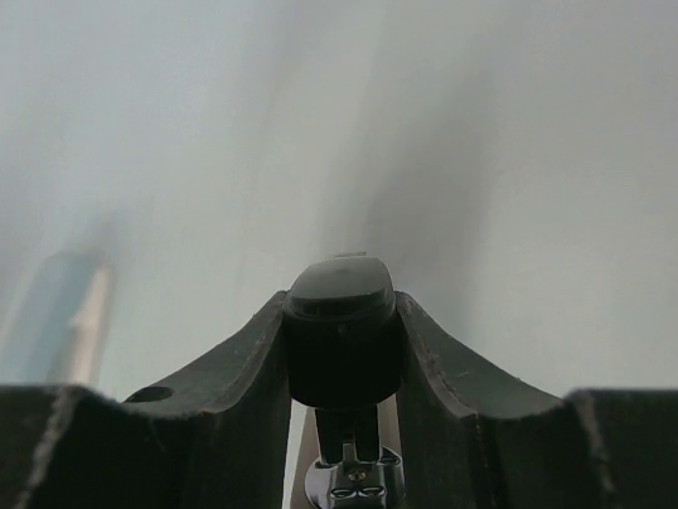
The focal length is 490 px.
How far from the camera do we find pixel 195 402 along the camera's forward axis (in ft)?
0.24

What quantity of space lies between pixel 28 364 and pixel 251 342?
24.5cm

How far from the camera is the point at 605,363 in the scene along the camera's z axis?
8.61 inches

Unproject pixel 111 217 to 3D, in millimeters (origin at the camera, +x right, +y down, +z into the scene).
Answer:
(-166, -27, 359)

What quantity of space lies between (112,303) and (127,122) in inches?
5.71

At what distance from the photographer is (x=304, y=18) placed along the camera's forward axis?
351 mm

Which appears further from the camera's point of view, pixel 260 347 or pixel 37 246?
pixel 37 246

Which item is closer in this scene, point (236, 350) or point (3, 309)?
point (236, 350)

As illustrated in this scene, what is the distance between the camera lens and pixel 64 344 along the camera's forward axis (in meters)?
0.31

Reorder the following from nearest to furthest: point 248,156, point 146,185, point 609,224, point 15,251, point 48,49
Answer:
1. point 609,224
2. point 248,156
3. point 146,185
4. point 15,251
5. point 48,49

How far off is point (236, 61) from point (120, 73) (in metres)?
0.12

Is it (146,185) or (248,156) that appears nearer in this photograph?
(248,156)

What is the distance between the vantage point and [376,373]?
4.95 inches

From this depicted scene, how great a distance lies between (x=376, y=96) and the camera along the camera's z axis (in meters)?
0.31

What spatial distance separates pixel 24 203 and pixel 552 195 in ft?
1.30

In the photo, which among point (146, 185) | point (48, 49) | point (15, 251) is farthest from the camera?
point (48, 49)

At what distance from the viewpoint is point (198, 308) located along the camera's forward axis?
1.010 feet

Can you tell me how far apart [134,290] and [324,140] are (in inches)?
6.34

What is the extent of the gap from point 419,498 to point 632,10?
11.21 inches

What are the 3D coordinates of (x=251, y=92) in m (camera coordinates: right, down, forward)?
(-0.062, -0.114, 0.347)

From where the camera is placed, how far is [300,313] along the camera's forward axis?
125mm

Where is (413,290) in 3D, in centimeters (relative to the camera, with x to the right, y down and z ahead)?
(4.0, 1.9, 26.1)

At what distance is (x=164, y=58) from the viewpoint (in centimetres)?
39.2
